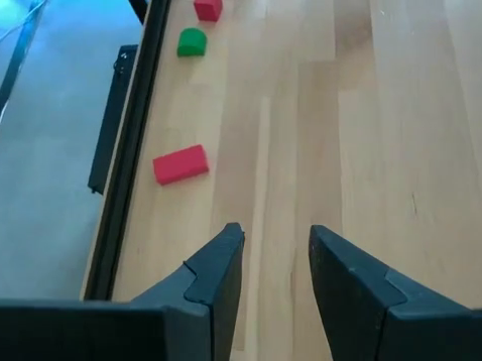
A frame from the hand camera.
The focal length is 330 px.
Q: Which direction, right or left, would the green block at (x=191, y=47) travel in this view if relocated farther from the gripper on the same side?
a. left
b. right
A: a. left
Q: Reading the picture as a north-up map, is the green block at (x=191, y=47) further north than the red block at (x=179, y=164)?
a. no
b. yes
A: b. yes
